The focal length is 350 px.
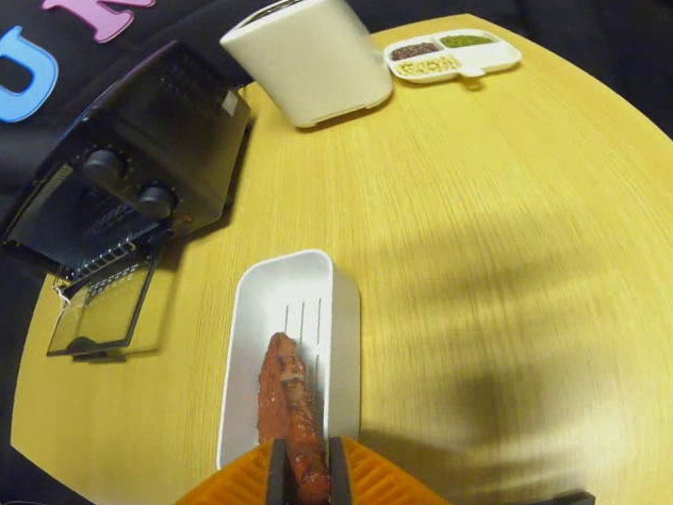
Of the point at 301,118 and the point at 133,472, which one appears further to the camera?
the point at 301,118

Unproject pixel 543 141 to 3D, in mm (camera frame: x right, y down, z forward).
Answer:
(168, -110, 234)

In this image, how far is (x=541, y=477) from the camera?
0.112 meters

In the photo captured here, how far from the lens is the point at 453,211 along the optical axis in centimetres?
23.6

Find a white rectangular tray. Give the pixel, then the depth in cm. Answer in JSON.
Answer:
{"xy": [296, 305], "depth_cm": 24.1}

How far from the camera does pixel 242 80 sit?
0.649 m

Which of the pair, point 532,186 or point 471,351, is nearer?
point 471,351

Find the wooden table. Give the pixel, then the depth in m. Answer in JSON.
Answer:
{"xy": [519, 278], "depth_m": 0.185}

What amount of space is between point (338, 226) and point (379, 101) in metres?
0.178

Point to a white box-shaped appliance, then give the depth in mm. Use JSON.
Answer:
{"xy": [311, 54], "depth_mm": 278}

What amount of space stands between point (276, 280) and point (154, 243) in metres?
0.199

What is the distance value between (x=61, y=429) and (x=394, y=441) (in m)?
0.499

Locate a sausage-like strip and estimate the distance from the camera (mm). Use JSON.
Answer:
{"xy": [290, 405], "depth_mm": 148}

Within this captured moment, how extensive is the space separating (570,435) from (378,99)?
0.362 metres

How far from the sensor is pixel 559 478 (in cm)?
10.7

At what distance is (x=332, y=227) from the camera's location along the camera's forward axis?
28.3 cm

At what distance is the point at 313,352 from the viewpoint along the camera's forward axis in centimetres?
21.3

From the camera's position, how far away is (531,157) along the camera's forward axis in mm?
230

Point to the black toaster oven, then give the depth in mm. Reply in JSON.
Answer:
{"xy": [145, 160], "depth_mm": 263}

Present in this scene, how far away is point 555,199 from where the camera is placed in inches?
7.92

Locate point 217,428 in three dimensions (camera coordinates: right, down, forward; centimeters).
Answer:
(-8.7, 14.8, 21.6)
